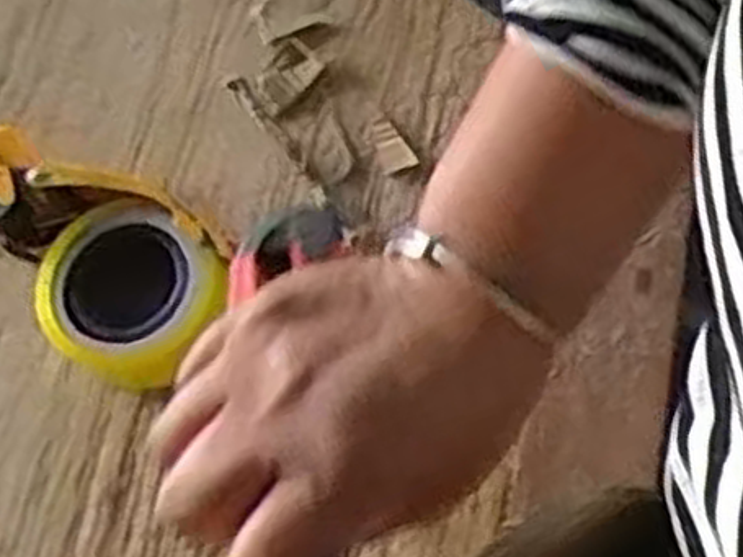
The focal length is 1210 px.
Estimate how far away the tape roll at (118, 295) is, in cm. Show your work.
Edge pixels: (179, 216), (74, 364)
Actual size ~ 10.5 cm
Size in pixels = sqrt((179 - 74)**2 + (364 - 216)**2) = 181 px
Depth = focal length * actual size / size in pixels = 1210 * 10.5 / 181 = 70.2 cm
